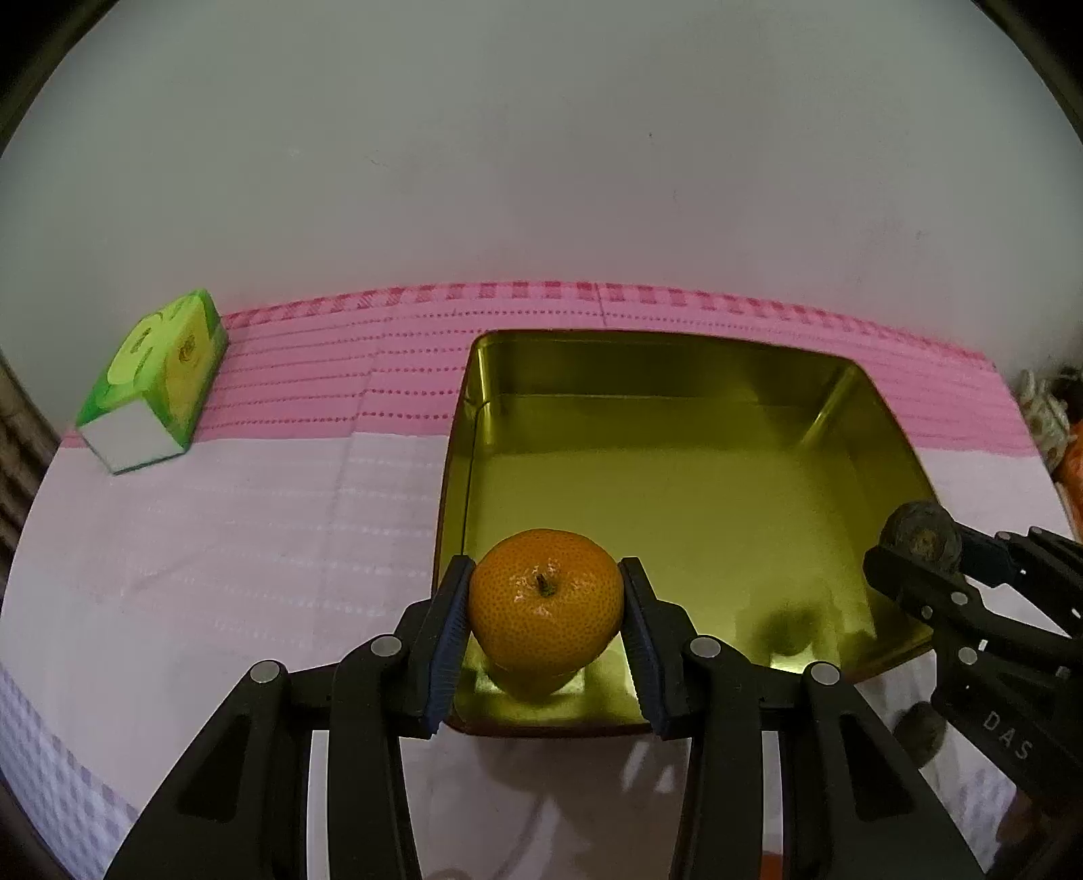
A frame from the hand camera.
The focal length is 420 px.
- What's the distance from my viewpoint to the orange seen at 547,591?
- 3.6 inches.
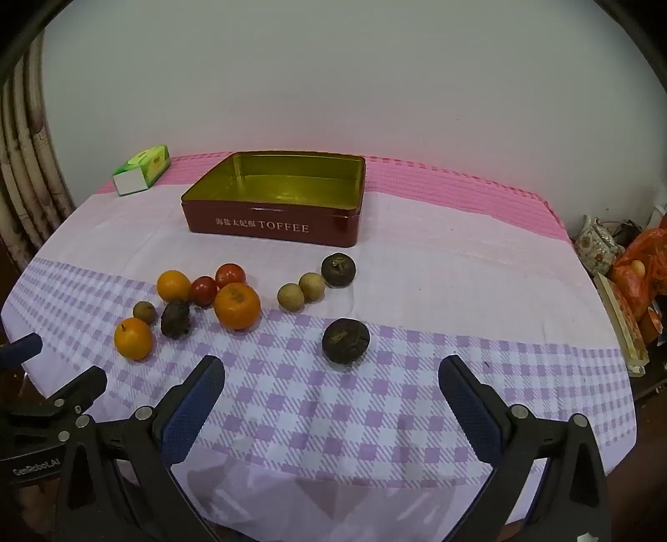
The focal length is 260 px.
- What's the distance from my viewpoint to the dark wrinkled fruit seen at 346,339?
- 7.4 inches.
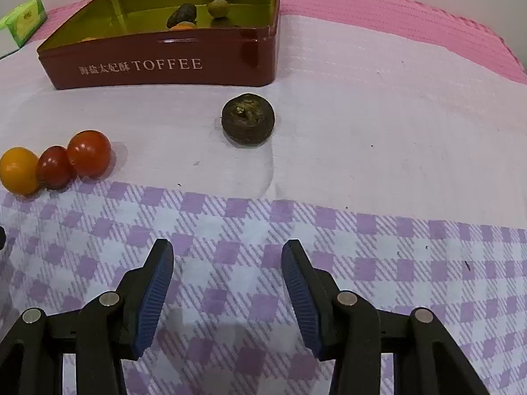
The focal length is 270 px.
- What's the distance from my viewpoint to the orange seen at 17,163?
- 5.9 inches.
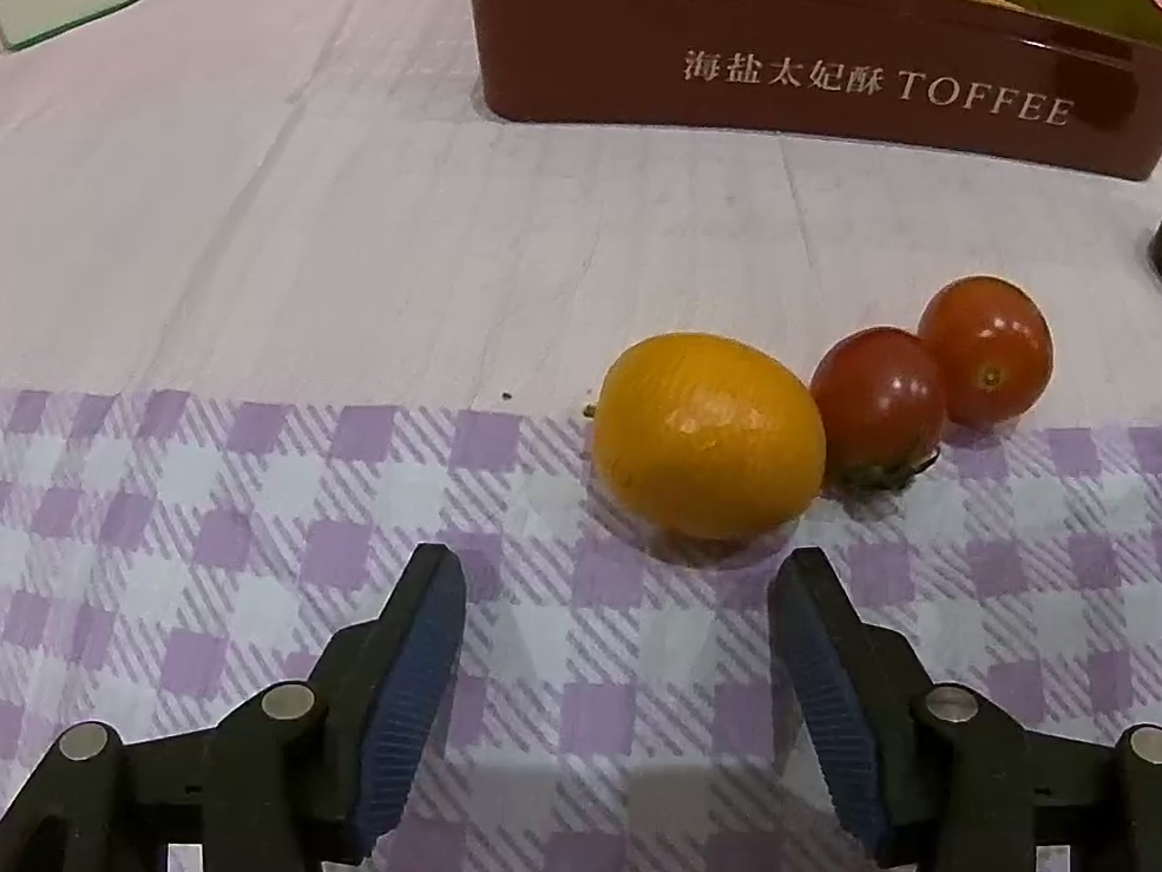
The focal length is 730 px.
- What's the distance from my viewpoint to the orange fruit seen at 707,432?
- 4.4 inches.
